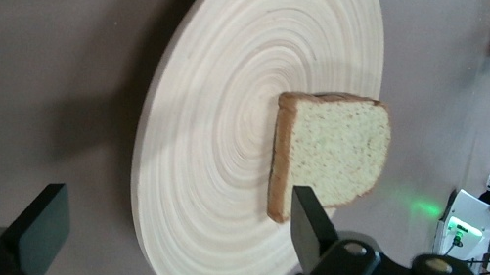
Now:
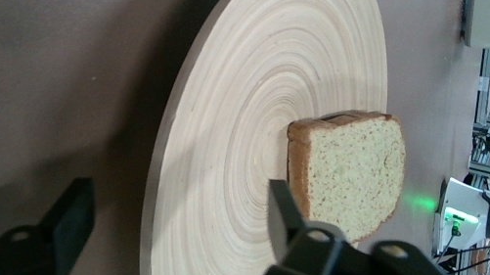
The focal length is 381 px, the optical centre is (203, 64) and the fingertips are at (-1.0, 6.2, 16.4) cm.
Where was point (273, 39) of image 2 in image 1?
[271, 15]
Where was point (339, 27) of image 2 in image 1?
[339, 15]
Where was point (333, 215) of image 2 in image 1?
[310, 179]
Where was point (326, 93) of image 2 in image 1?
[321, 72]
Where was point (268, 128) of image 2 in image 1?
[260, 92]
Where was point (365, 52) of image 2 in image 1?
[363, 41]
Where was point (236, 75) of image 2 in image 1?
[232, 40]
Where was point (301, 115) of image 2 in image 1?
[294, 88]
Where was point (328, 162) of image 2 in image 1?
[311, 132]
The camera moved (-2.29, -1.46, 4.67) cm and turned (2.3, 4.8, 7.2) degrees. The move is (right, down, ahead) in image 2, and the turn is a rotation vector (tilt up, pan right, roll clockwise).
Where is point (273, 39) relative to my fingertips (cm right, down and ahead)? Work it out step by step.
Match in image 1: (271, 15)
Lens distortion: small
Without the rotation = (271, 15) rotated by (-2.3, -4.8, -7.2) degrees = (233, 25)
Shift in x = 233 - 273 = -40 px
Pixels from centre = 233 - 203 = 30 px
Depth = (focal length * move right - pixels from centre * move ahead) / shift = (381 * (-2.29) - 30 * 4.67) / (-40) = (-872.49 - 140.1) / (-40) = -1012.59 / (-40) = 25.3 cm
Right of the camera = (x - centre x) * depth / focal length = (273 - 203) * 25.3 / 381 = 4.6 cm
Down from the camera = (y - centre y) * depth / focal length = (39 - 64) * 25.3 / 381 = -1.7 cm
From the fingertips = (right, down, depth) - fingertips = (4.6, -1.7, 25.3) - (-1.0, 6.2, 16.4) = (5.6, -7.9, 8.9) cm
Between the fingers? no
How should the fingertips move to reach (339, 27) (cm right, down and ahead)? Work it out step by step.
Match in image 1: (339, 15)
Lens distortion: small
Without the rotation = (339, 15) rotated by (-2.3, -4.8, -7.2) degrees = (297, 17)
Shift in x = 297 - 339 = -42 px
Pixels from centre = 297 - 203 = 94 px
Depth = (focal length * move right - pixels from centre * move ahead) / shift = (381 * (-2.29) - 94 * 4.67) / (-42) = (-872.49 - 438.98) / (-42) = -1311.47 / (-42) = 31.2 cm
Right of the camera = (x - centre x) * depth / focal length = (339 - 203) * 31.2 / 381 = 11.1 cm
Down from the camera = (y - centre y) * depth / focal length = (27 - 64) * 31.2 / 381 = -3.0 cm
From the fingertips = (right, down, depth) - fingertips = (11.1, -3.0, 31.2) - (-1.0, 6.2, 16.4) = (12.1, -9.2, 14.8) cm
Between the fingers? no
